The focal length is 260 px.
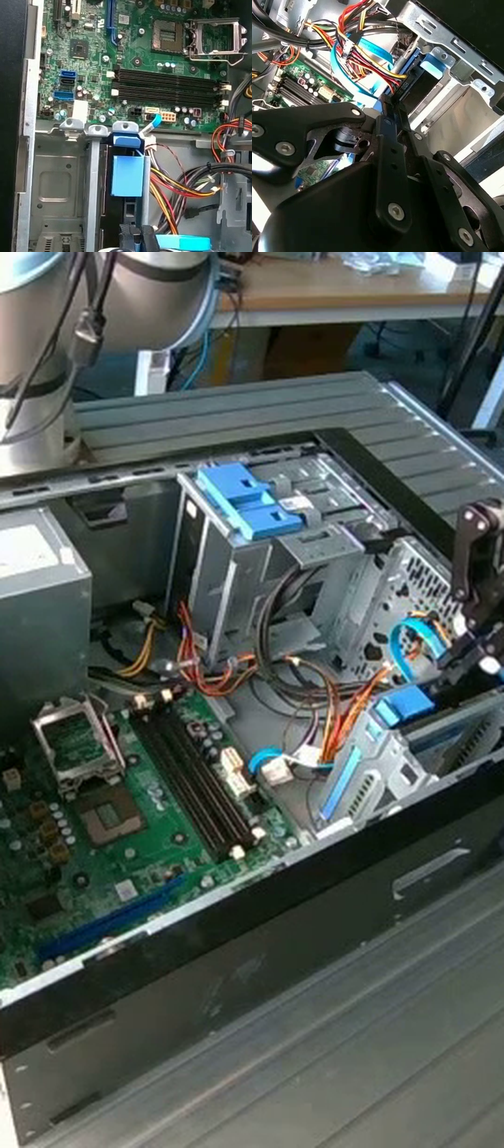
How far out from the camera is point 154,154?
12.97 inches

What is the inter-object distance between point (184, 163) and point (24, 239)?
0.788 ft

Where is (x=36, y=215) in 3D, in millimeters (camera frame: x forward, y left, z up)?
(293, 104, -104)

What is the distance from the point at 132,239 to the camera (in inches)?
5.51

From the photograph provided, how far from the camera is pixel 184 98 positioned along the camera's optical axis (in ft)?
1.07

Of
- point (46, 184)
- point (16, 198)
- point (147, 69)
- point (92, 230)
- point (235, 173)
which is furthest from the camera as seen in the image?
point (147, 69)

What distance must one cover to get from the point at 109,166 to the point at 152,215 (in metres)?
0.18

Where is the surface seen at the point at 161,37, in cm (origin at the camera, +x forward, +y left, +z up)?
(33.0, -4.5, 11.1)

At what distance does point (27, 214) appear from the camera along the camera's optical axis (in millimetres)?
142

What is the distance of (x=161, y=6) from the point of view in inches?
13.06

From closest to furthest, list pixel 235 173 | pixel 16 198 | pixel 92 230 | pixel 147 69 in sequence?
pixel 16 198, pixel 92 230, pixel 235 173, pixel 147 69

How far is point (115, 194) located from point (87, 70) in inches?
7.26

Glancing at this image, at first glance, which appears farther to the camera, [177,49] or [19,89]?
[177,49]

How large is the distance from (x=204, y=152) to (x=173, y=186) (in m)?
0.10

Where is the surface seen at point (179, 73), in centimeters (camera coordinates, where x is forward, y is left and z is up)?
(33.2, -6.7, 6.6)

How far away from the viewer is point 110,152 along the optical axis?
16.6 centimetres

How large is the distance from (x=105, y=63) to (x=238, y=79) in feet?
0.61

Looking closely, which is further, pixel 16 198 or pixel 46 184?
pixel 46 184

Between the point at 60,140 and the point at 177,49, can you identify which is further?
the point at 177,49

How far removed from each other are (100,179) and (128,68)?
0.18 metres

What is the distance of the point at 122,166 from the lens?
165mm

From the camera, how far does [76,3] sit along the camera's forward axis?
30.2cm

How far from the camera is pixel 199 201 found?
1.111 feet
